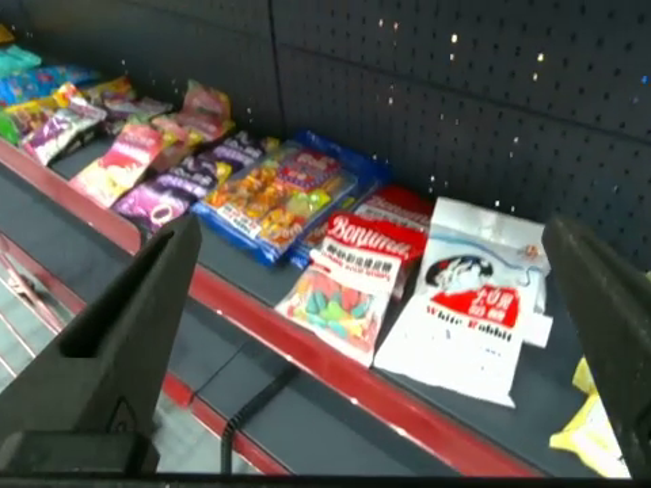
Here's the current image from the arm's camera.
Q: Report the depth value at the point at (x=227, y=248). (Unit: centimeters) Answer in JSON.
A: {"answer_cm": 58.7}
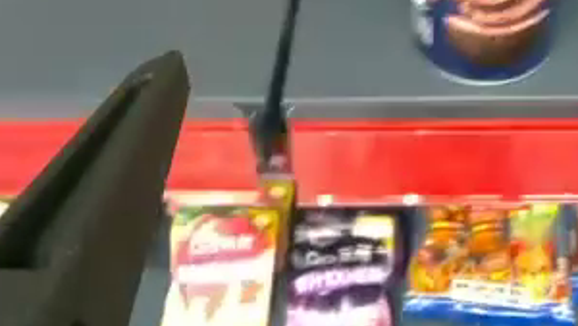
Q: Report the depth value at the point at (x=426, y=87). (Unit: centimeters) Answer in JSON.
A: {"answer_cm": 25.8}
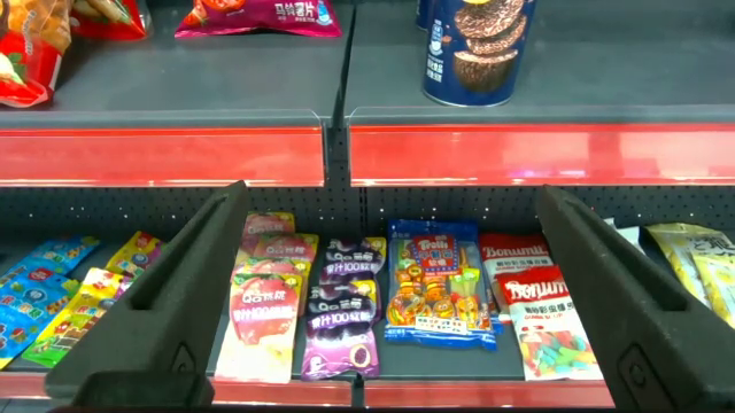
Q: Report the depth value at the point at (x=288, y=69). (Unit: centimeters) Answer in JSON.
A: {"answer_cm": 31.0}
